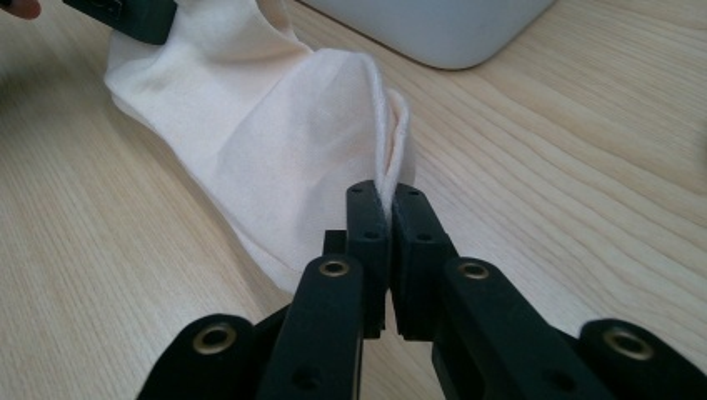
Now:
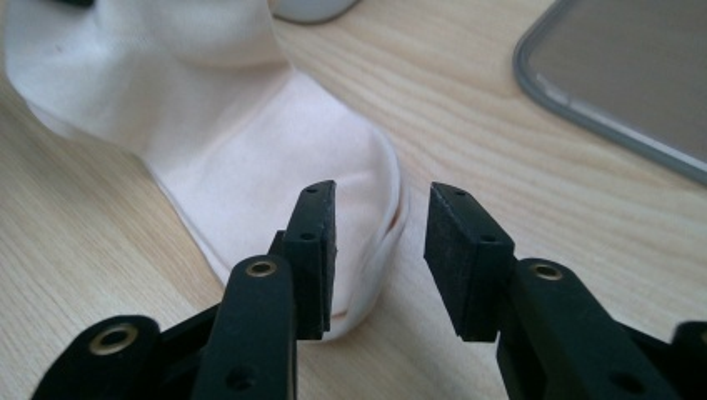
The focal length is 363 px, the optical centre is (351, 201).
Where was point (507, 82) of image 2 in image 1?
[701, 172]
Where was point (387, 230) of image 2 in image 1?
hidden
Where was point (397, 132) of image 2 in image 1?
[560, 225]
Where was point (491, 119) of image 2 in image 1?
[681, 221]
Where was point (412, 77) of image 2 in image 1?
[574, 152]
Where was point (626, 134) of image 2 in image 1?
out of view
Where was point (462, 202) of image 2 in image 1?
on the gripper
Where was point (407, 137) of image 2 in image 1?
[572, 233]
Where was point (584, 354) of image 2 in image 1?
on the gripper
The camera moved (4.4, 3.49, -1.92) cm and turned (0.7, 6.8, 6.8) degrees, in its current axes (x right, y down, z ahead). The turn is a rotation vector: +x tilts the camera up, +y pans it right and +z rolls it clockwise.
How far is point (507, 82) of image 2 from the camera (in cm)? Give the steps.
Match in image 1: (701, 172)
Lens distortion: small
Corrected for the turn = (701, 172) rotated by (-0.7, -6.8, -6.8) degrees = (621, 144)
Parallax in x = 621 - 507 = 114 px
Pixels from centre = 621 - 351 = 270 px
Depth = (focal length · move right - pixels from centre · move ahead) / parallax = (363 · 4.4 - 270 · (-1.92)) / 114 = (1597.2 - (-518.4)) / 114 = 2115.6 / 114 = 18.6 cm
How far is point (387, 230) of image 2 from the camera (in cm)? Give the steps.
Match in image 1: hidden, so can't triangulate
Estimated depth ≈ 13.6 cm
